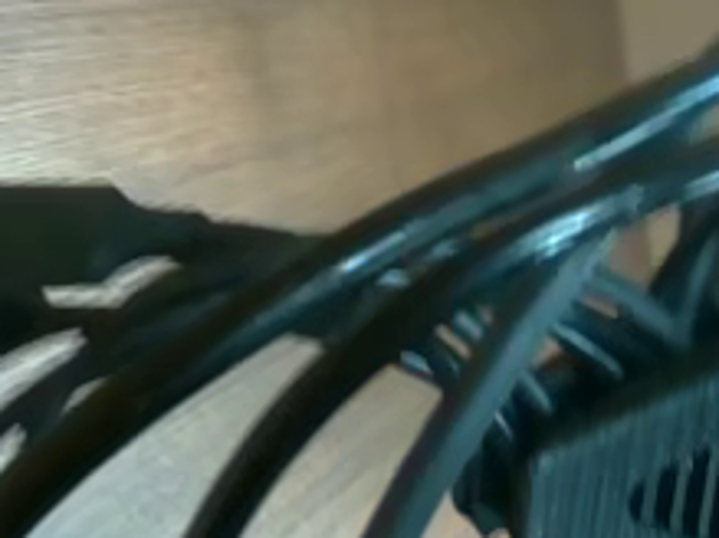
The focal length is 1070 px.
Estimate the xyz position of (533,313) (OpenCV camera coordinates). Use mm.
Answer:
(16, 4, 96)

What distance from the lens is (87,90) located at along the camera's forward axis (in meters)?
0.309

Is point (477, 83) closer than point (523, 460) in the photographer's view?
No

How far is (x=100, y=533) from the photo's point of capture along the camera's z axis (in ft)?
0.975

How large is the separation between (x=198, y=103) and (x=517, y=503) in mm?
252

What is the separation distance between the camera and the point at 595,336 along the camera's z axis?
0.442 ft

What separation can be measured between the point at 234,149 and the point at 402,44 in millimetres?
157

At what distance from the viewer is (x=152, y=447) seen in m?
0.321

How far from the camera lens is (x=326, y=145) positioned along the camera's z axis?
1.411 feet

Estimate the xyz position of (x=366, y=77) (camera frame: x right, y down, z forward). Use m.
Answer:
(0.003, -0.083, 0.468)

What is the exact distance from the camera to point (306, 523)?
15.52 inches

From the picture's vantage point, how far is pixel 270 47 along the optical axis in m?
0.401

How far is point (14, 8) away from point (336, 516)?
226 millimetres

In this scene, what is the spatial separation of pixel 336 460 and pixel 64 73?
0.191m

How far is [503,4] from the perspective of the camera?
2.074 feet

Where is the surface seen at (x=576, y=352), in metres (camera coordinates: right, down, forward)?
(0.027, 0.011, 0.134)

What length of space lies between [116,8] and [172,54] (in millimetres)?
28

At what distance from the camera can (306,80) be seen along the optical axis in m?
0.421
